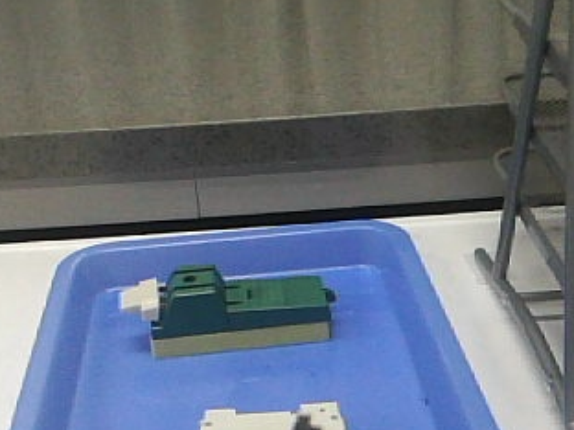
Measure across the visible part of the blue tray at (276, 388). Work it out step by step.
Physical span ~ 25.4 cm
Edges: (13, 417), (468, 368)
Apparent span = sqrt((468 - 13)**2 + (417 - 368)**2) = 458 px
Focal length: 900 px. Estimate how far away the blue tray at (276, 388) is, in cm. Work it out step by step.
Depth = focal length * physical span / apparent span = 900 * 25.4 / 458 = 49.9 cm
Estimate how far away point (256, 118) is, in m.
0.69
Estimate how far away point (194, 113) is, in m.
0.71
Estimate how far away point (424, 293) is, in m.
0.58
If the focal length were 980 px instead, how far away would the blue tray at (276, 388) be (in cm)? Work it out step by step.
Depth = focal length * physical span / apparent span = 980 * 25.4 / 458 = 54.3 cm
